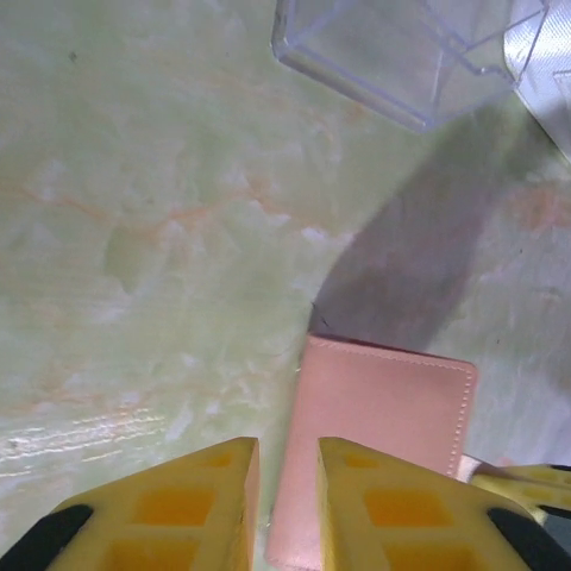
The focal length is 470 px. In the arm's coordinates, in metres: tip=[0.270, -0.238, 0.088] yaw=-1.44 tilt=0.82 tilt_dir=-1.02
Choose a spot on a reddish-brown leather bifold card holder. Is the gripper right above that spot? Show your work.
Reddish-brown leather bifold card holder: at (394, 401)
Spot straight below the gripper: (122, 342)
Gap right in the picture ≈ 0.098 m
Gap up in the picture ≈ -0.038 m
Picture right, in the arm's axes = (cos(yaw), sin(yaw)) = (cos(-1.44), sin(-1.44)) = (0.130, -0.991)
Picture up, in the arm's axes = (-sin(yaw), cos(yaw)) = (0.991, 0.130)
Move = gap right · picture right + gap up · picture up = 0.098 · (0.130, -0.991) + (-0.038) · (0.991, 0.130) = (-0.025, -0.102) m
New position = tip + move = (0.270, -0.238) + (-0.025, -0.102) = (0.245, -0.340) m
Length of the move = √((-0.025)² + (-0.102)²) = 0.105 m
Lined up (within 0.02 m)? 0.105 ≥ 0.02, so no
